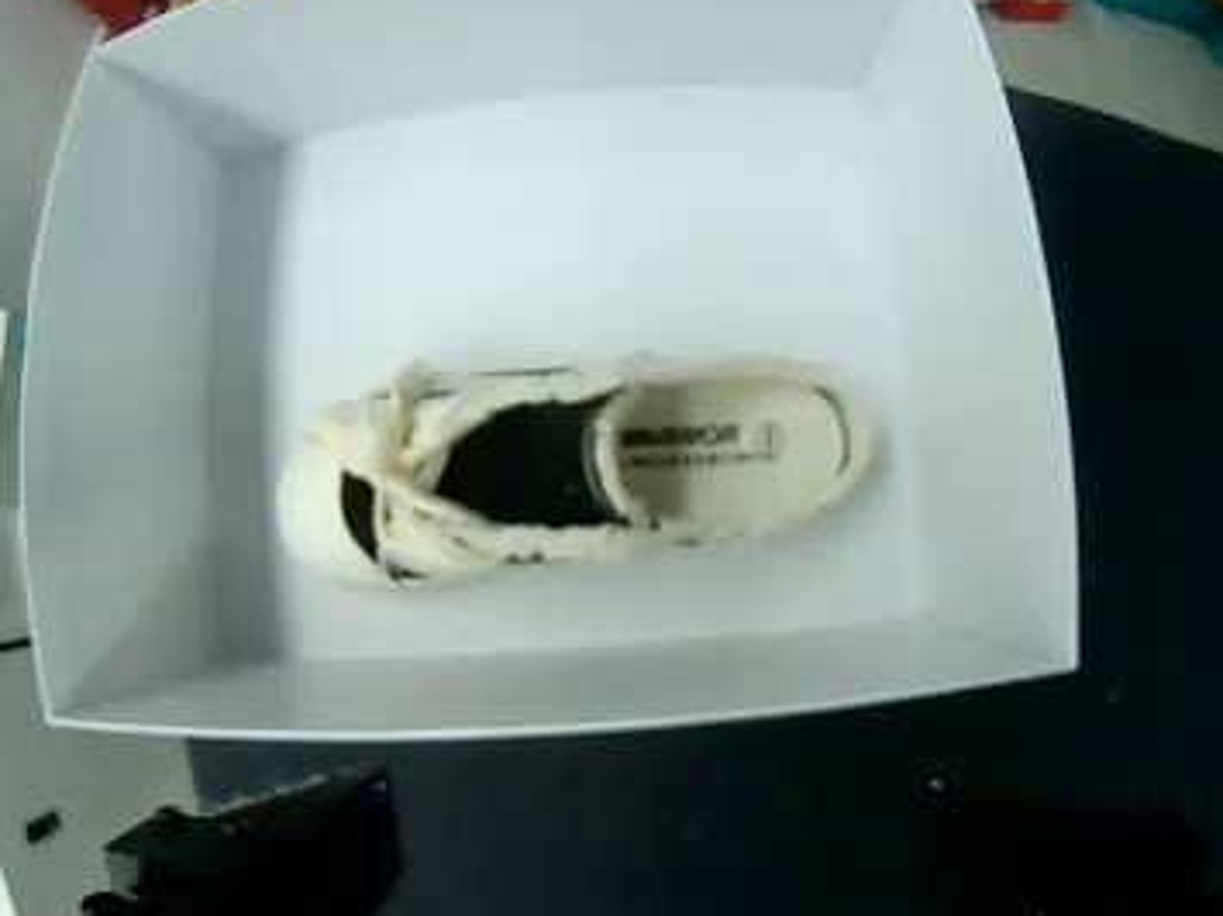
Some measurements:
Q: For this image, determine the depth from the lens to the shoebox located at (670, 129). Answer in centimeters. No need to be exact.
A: Close to 34 centimeters.
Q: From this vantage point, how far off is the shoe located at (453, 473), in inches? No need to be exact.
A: The shoe located at (453, 473) sits about 11 inches away.
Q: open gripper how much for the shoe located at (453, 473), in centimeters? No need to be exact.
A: Looks like 7 centimeters.
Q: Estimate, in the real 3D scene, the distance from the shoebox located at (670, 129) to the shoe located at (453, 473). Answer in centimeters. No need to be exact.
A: They're about 21 centimeters apart.
